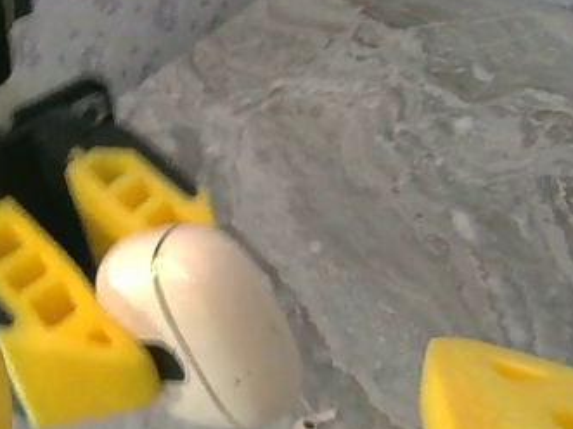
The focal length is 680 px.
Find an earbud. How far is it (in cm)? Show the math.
Position in the image: (180, 284)
Opposite edges: (145, 233), (266, 420)
Span in the image = sqrt((266 - 145)^2 + (420 - 233)^2) = 223 px
Real span: about 5.2 cm
Distance from the camera = focal length * real span / span in the image = 680 * 5.2 / 223 = 15.9 cm
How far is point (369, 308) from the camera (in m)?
0.482
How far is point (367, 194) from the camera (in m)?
0.563
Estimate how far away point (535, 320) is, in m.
0.433
